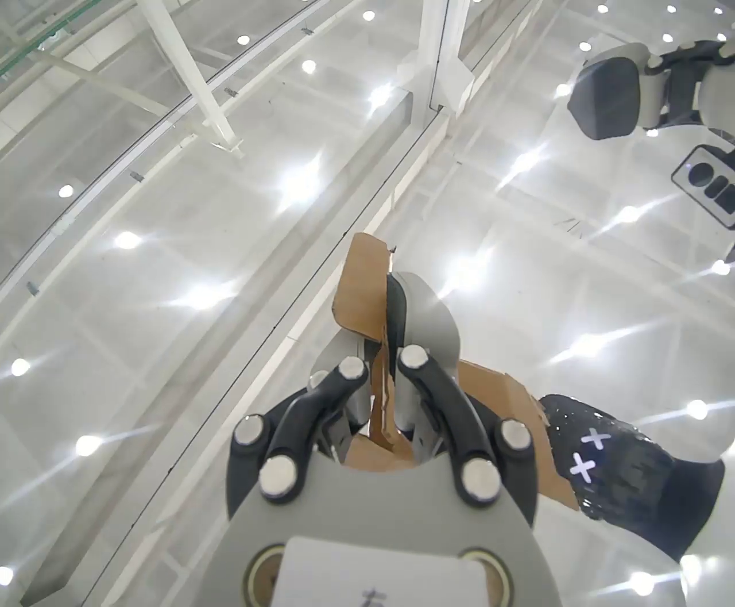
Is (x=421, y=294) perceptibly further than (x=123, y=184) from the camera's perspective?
No

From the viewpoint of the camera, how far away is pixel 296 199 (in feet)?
13.529

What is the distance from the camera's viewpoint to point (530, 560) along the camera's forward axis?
47 millimetres

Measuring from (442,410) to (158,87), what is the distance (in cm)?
581.8

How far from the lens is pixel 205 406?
3.673m

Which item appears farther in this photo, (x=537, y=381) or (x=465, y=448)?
(x=537, y=381)

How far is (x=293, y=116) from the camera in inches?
166.07

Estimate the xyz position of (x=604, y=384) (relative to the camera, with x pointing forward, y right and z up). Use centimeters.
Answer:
(317.9, 265.6, -113.5)

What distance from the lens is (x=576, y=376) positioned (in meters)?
3.249

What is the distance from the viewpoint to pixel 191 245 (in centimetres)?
389.7

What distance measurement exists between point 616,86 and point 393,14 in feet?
20.563

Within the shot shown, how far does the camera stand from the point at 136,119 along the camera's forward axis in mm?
3677

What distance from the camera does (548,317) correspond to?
3.436 m

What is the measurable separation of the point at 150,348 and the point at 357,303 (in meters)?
4.913

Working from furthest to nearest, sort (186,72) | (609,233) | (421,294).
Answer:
1. (609,233)
2. (186,72)
3. (421,294)

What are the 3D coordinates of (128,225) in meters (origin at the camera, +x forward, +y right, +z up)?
(3.685, -3.617, 0.911)

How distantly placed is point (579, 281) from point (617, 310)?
1.770ft

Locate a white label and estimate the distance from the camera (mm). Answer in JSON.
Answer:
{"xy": [378, 581], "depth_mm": 43}
